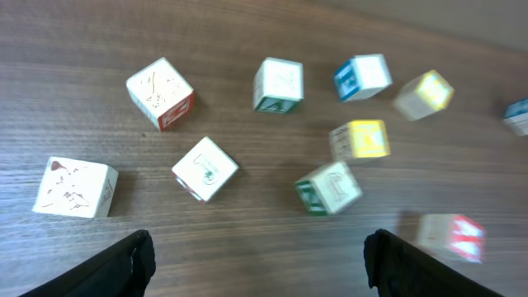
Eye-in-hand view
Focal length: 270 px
1. Would a 30 mm slot accommodate the pale wooden cube at 328,190 widthwise?
No
2. What depth would a depth sensor at the camera report for the plain-faced cube at 277,83? Roughly is fine.
199 mm
3. How far is it from the plain-faced cube at 277,83 over to the pale wooden cube at 328,190? Roughly is fine.
86 mm
4. Tell me the distance from the viewpoint to the pale wooden cube at 328,190. Roughly is fine.
190 mm
